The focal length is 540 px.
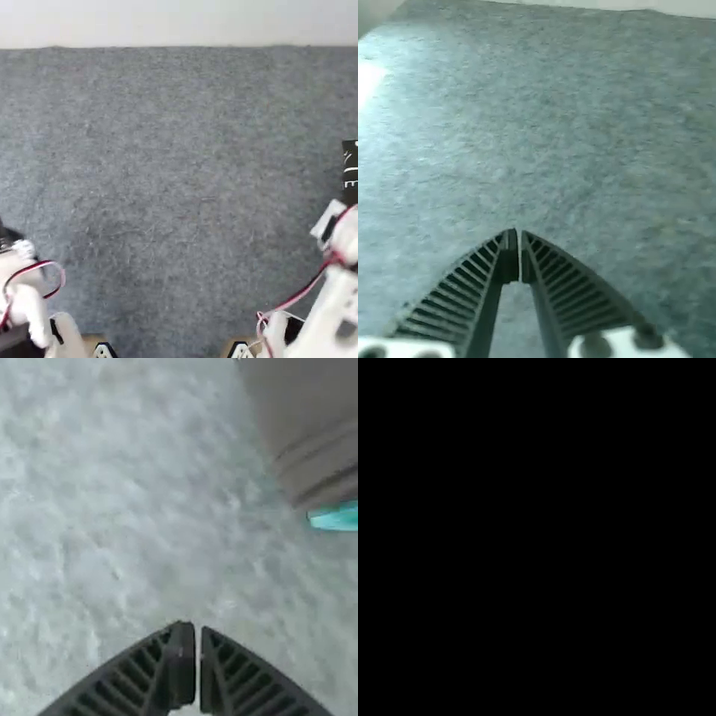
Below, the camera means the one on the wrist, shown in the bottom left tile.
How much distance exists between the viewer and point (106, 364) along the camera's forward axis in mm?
282

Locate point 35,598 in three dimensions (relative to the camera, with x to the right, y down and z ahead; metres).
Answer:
(-0.070, 0.030, 0.276)

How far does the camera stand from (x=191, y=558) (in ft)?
0.86

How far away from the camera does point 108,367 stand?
11.09 inches

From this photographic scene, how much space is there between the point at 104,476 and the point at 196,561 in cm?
6.3

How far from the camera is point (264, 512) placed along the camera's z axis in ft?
0.85

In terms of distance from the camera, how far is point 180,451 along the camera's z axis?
0.27 m

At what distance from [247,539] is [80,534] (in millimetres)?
83

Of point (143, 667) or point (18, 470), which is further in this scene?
point (18, 470)

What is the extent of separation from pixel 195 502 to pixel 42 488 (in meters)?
0.08

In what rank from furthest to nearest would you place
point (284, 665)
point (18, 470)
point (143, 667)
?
1. point (18, 470)
2. point (284, 665)
3. point (143, 667)

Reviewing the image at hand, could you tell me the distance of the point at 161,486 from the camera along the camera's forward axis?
27.0cm

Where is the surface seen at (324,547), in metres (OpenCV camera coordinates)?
(0.068, 0.005, 0.251)

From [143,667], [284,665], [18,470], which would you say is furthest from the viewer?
[18,470]

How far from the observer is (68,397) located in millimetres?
284

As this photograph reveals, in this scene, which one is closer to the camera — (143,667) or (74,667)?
(143,667)

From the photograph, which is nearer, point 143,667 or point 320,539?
point 143,667

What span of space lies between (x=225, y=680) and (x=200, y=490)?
16.3 cm

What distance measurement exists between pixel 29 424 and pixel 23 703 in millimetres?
138

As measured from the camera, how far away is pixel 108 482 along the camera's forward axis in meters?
0.28

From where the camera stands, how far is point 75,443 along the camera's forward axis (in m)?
0.28

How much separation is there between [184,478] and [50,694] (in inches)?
4.84

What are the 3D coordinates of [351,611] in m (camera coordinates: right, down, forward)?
(0.080, 0.034, 0.245)
